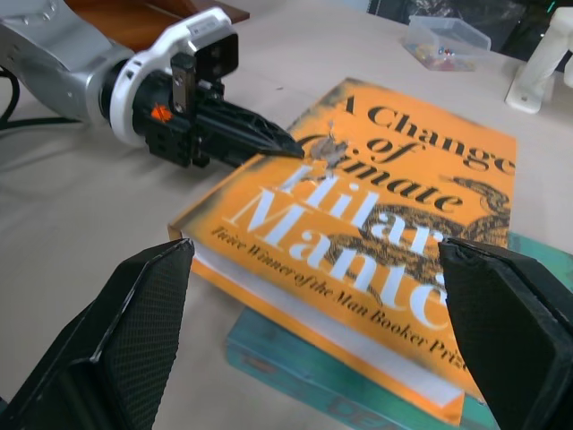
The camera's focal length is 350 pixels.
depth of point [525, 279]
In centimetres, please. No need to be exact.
The distance from the camera to point [525, 279] is 7 centimetres.
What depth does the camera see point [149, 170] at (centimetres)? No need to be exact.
The z-distance from the camera to point [149, 170] is 31 centimetres.
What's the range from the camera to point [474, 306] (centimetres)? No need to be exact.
The depth of point [474, 306] is 8 centimetres.
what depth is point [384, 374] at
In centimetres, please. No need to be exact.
Seen from the camera, point [384, 374] lies at a depth of 18 centimetres.
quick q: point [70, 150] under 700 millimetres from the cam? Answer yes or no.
Yes
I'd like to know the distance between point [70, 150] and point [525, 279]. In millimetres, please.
The segment joining point [70, 150] and point [525, 279] has a length of 351 millimetres.
